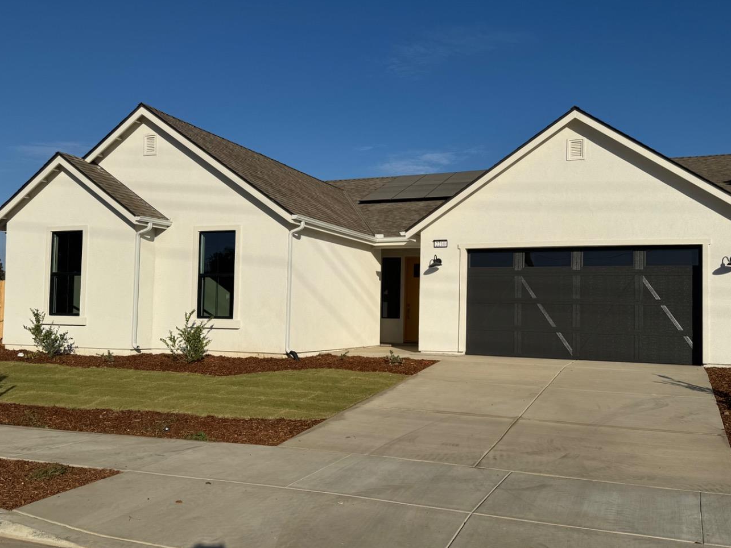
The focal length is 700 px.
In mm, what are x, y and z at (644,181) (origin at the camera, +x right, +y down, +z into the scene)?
(5980, -1994, 14951)

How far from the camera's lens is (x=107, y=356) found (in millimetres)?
15961

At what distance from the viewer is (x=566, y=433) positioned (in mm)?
8986

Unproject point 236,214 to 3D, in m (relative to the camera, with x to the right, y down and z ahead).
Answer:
(-3.01, -1.40, 16.49)

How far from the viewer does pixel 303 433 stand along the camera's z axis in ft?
30.4

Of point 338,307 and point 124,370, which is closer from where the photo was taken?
point 124,370

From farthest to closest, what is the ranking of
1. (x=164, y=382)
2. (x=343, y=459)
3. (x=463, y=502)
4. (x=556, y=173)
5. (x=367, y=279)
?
(x=367, y=279) > (x=556, y=173) > (x=164, y=382) > (x=343, y=459) > (x=463, y=502)

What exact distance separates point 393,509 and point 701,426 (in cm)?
533

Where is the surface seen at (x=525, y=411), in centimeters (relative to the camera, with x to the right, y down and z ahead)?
(238, 204, 1028)

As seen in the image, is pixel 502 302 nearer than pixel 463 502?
No

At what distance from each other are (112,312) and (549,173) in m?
10.6

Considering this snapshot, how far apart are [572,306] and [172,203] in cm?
983

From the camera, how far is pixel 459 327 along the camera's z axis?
53.8 feet

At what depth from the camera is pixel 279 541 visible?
5415 millimetres

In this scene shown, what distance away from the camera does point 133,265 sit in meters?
16.5

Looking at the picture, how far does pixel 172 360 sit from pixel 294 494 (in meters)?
9.79

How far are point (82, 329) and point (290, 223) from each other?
5.79m

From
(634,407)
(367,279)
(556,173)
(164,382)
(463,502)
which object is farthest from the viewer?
(367,279)

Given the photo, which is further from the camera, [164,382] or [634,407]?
[164,382]

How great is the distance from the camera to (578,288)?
607 inches

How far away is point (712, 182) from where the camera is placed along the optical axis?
14.1 metres

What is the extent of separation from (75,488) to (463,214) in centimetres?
1147

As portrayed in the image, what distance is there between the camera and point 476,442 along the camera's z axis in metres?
8.62
